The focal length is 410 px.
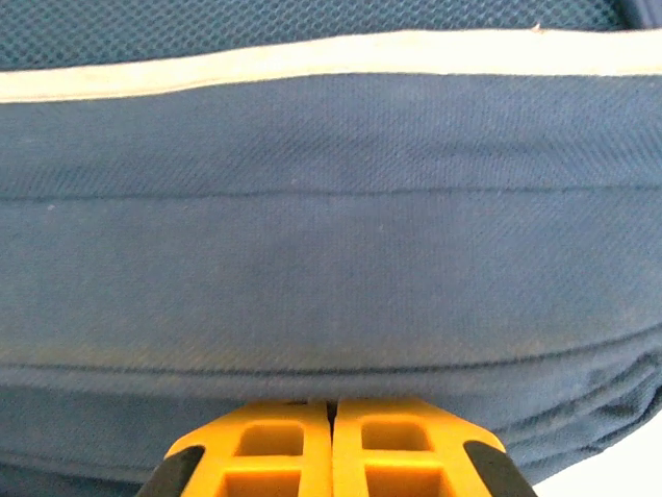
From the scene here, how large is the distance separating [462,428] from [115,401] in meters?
0.081

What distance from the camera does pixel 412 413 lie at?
0.072 metres

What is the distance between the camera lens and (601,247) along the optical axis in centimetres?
7.7

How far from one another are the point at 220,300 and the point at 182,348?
0.011m

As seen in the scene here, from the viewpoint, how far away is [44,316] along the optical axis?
8.1 centimetres

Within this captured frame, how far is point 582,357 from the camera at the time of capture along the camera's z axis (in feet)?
0.233

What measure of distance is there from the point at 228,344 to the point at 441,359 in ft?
0.123

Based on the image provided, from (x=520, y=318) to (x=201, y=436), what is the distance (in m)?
0.057

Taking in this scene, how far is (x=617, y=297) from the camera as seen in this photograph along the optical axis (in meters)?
0.073

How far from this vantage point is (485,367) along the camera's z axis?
0.067 meters

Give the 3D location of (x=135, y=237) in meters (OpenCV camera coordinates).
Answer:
(-0.041, -0.002, 0.085)

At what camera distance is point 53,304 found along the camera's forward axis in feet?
0.268

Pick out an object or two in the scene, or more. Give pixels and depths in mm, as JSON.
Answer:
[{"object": "blue fabric", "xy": [331, 259], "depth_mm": 79}]

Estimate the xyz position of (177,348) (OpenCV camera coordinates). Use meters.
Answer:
(-0.028, 0.018, 0.074)

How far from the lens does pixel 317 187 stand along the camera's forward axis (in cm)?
8.3
